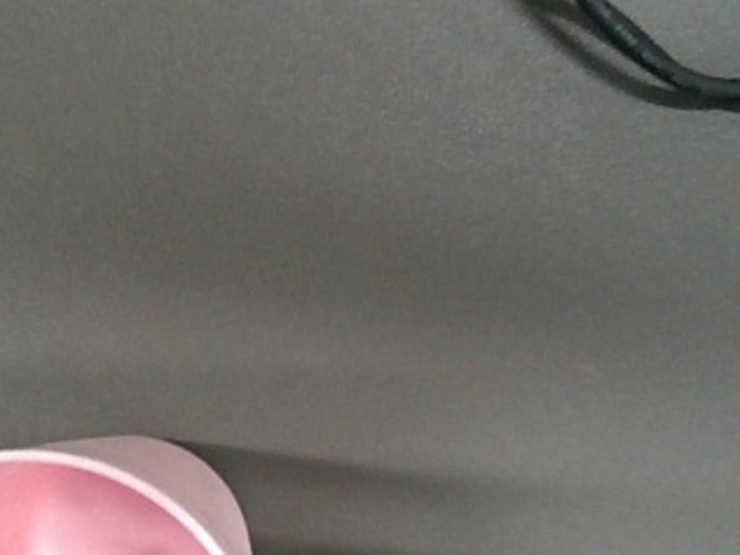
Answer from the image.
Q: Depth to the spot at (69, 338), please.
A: 22.0cm
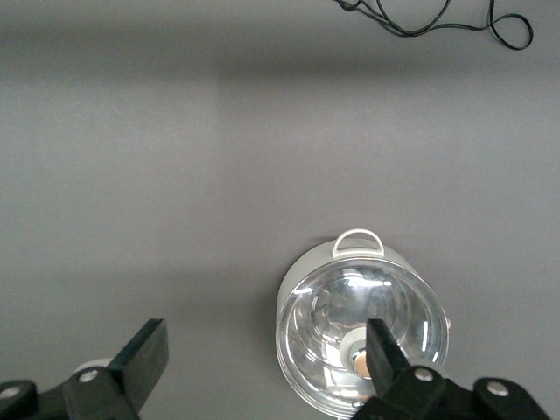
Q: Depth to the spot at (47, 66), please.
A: 56.6cm
